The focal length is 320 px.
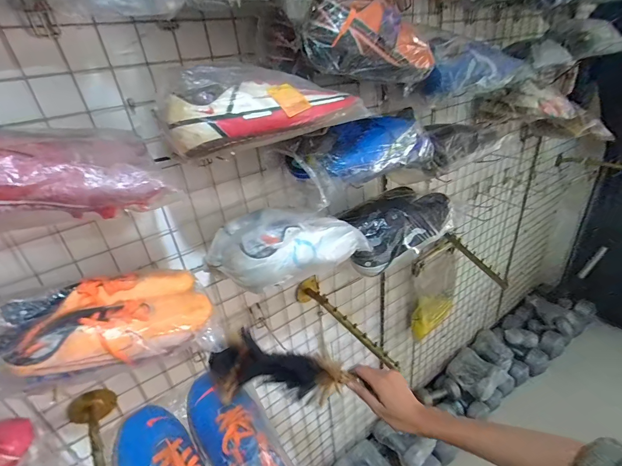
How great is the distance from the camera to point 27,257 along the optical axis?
47.2 cm

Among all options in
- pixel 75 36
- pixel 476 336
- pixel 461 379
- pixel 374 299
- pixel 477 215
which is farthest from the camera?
pixel 476 336

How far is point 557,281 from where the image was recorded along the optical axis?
190.6 cm

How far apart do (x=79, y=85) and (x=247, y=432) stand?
51.9 centimetres

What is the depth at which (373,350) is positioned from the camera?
0.698m

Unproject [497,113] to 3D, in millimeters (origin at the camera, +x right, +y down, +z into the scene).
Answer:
(549, -351, 935)

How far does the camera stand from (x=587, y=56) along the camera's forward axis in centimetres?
118.2

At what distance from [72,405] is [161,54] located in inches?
25.00

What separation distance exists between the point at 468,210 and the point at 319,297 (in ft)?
2.323

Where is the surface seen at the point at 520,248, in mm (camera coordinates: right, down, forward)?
(1165, 86, 1767)

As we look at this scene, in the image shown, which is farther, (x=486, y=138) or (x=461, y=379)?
(x=461, y=379)

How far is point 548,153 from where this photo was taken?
4.597ft

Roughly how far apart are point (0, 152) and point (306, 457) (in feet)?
4.035

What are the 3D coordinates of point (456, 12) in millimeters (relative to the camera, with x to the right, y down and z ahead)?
(349, -529, 759)

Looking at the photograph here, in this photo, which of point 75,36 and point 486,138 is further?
point 486,138

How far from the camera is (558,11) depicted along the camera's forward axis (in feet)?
3.311

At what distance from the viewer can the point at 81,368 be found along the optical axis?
40.3cm

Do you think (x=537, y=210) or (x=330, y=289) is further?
(x=537, y=210)

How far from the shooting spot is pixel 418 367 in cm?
145.4

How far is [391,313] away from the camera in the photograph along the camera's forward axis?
3.640ft

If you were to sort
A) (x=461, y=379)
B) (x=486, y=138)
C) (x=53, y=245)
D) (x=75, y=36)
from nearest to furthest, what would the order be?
(x=75, y=36), (x=53, y=245), (x=486, y=138), (x=461, y=379)

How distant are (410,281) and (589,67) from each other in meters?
1.095

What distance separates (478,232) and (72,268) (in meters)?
1.337
